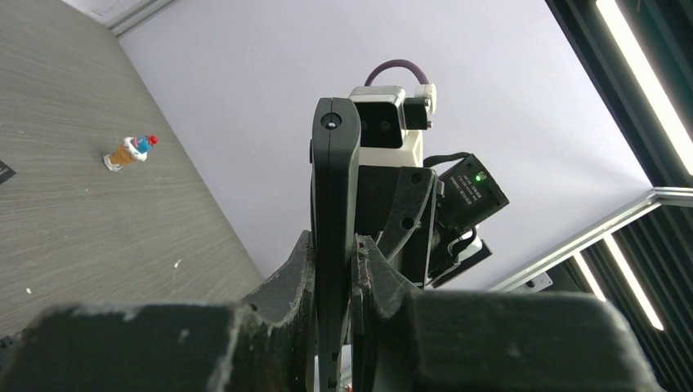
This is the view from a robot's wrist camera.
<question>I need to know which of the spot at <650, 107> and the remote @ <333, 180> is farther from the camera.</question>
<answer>the spot at <650, 107></answer>
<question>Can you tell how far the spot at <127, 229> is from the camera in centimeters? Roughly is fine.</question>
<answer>roughly 49 cm</answer>
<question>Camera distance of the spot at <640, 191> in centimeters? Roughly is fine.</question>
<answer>roughly 85 cm</answer>
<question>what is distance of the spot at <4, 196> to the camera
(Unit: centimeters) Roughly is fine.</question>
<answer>roughly 35 cm</answer>
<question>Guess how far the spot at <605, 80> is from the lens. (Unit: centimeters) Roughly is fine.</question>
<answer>roughly 214 cm</answer>
